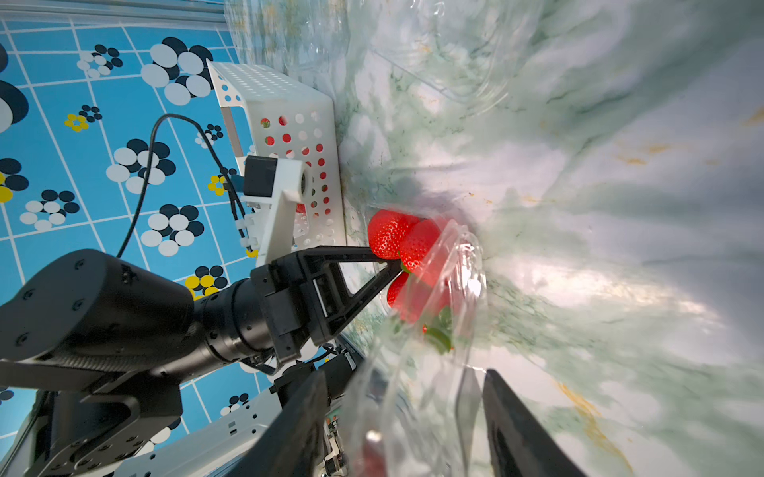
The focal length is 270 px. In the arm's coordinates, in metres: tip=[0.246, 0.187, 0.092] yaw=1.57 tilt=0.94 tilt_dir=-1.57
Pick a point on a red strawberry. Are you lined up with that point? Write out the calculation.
Red strawberry: at (391, 224)
Where the gripper would land if lowered vertically: (525, 293)
Gap right in the image ≈ -0.089 m
Gap up in the image ≈ 0.010 m
Image right, in the arm's axes = (cos(yaw), sin(yaw)) = (cos(1.57), sin(1.57)) = (0.001, 1.000)
Image up, in the arm's axes = (-sin(yaw), cos(yaw)) = (-1.000, 0.001)
Move = gap right × image right + gap up × image up = -0.089 × (0.001, 1.000) + 0.010 × (-1.000, 0.001) = (-0.010, -0.089) m
New position = tip + move = (0.246, 0.187) + (-0.010, -0.089) = (0.236, 0.098) m
Distance to move = √((-0.010)² + (-0.089)²) = 0.090 m
Lined up (within 0.02 m)? 0.090 ≥ 0.02, so no
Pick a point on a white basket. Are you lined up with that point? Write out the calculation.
White basket: at (290, 111)
Where the gripper would land if lowered vertically: (525, 293)
Gap right in the image ≈ -0.218 m
Gap up in the image ≈ 0.072 m
Image right, in the arm's axes = (cos(yaw), sin(yaw)) = (cos(1.57), sin(1.57)) = (0.001, 1.000)
Image up, in the arm's axes = (-sin(yaw), cos(yaw)) = (-1.000, 0.001)
Move = gap right × image right + gap up × image up = -0.218 × (0.001, 1.000) + 0.072 × (-1.000, 0.001) = (-0.072, -0.218) m
New position = tip + move = (0.246, 0.187) + (-0.072, -0.218) = (0.174, -0.031) m
Distance to move = √((-0.072)² + (-0.218)²) = 0.230 m
Lined up (within 0.02 m)? 0.230 ≥ 0.02, so no
